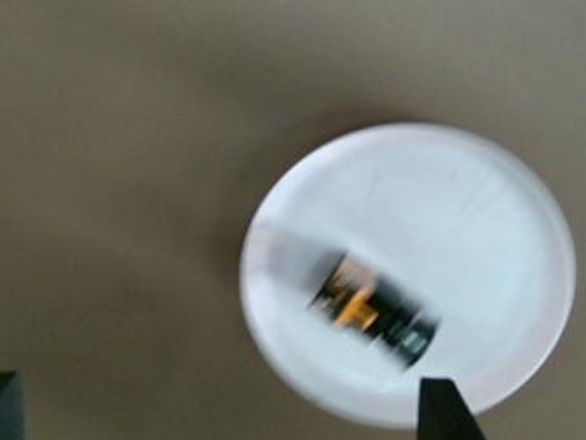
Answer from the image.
The distance from the camera to the blurred orange switch at pixel (374,311) is 37 cm.
The approach-axis offset between the TCP and the plate at pixel (476,198) is 22 cm.
Horizontally, the blurred orange switch at pixel (374,311) is offset from the gripper to the right.
Lining my fingers up with the plate at pixel (476,198) takes a sideways move of 13 cm right.
